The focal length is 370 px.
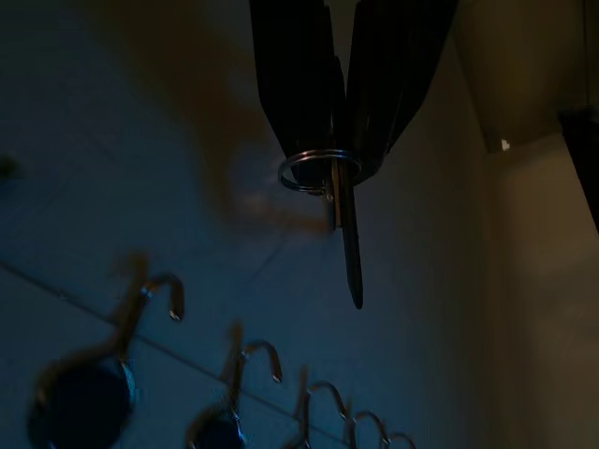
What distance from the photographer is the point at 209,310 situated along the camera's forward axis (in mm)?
122

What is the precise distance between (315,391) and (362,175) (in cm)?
11.2

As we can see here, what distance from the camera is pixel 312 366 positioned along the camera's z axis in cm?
16.1

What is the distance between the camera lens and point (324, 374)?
0.549 ft

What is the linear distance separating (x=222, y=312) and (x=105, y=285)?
40mm

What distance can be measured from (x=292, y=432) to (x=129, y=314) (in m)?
0.083

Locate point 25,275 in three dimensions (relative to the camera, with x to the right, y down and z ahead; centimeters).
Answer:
(-6.3, 1.0, 8.4)

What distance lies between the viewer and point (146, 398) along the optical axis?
0.331 ft

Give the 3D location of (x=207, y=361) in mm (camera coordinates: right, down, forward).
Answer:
(-30, 41, 119)

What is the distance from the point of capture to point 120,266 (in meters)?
0.100

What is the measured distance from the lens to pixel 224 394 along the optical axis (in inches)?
4.81

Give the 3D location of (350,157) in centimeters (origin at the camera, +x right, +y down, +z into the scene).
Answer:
(1.1, -1.7, 8.2)

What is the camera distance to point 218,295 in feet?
0.413

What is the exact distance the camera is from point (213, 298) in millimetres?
124

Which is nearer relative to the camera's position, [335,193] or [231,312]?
[335,193]

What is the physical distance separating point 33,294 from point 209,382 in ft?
0.189

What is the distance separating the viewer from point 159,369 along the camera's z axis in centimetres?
10.5

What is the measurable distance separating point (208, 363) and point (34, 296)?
0.177 ft
